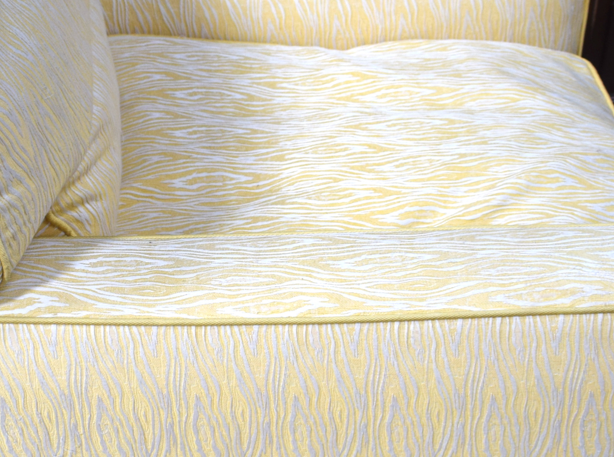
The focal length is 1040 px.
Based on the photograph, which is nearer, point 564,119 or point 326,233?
point 326,233

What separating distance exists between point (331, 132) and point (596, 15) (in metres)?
0.55

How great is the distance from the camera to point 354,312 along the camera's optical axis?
74 cm

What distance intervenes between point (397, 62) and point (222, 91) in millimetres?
219

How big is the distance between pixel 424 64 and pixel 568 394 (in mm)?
592

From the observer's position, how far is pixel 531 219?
1024 mm

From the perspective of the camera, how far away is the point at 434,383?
768mm

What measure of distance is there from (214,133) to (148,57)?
176 mm

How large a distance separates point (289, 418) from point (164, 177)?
14.8 inches

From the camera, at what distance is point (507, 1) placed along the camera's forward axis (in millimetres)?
1335

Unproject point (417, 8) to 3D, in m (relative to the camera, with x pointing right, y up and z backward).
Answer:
(0.13, 0.27, -1.34)

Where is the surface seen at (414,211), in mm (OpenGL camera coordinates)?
(102, 16, -1036)

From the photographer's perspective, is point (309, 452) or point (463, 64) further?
point (463, 64)

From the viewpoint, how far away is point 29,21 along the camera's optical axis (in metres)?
0.84

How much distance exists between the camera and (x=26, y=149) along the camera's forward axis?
2.49ft

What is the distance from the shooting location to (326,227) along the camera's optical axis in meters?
1.02

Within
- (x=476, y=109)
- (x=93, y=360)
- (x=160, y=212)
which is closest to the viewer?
(x=93, y=360)

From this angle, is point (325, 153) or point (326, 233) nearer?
point (326, 233)

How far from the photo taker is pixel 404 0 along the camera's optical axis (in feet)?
4.37

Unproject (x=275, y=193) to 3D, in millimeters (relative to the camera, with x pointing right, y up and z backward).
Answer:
(-32, 35, -1058)

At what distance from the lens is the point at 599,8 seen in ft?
4.99

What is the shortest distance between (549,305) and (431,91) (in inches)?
20.6

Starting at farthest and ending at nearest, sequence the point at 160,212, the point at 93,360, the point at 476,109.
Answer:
1. the point at 476,109
2. the point at 160,212
3. the point at 93,360
